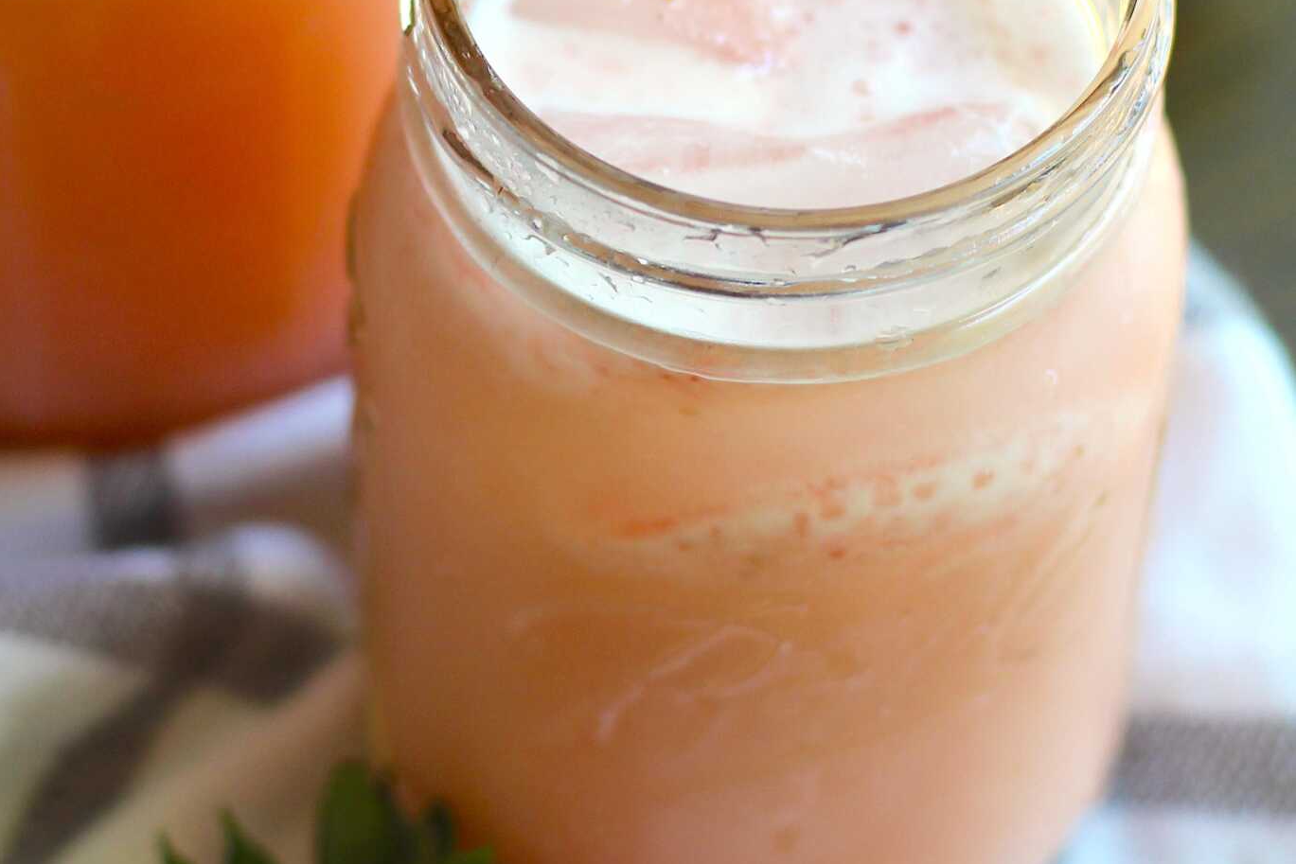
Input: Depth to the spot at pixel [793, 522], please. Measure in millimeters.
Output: 410mm
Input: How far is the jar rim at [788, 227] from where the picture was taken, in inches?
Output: 15.1in
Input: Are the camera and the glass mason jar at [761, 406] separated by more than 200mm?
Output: yes
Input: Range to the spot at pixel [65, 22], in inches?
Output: 18.1in
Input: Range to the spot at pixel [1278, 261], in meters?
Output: 0.539m
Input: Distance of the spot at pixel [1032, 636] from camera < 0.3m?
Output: no
